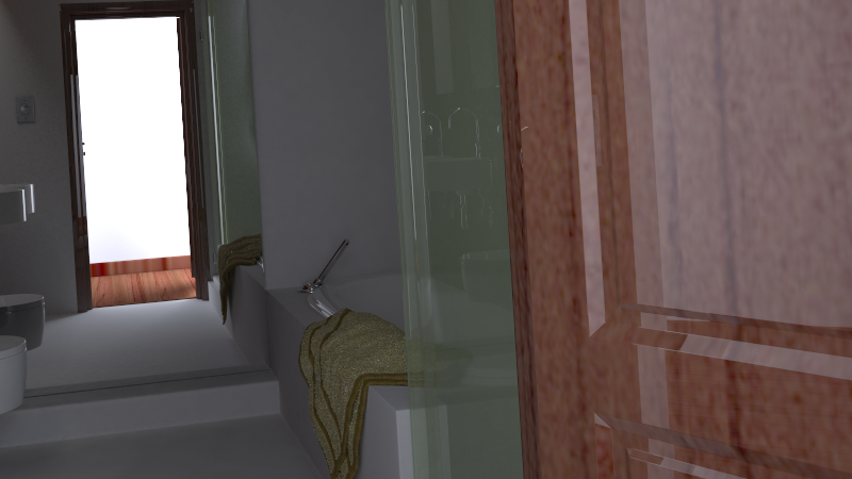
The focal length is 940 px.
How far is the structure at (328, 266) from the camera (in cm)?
372.7
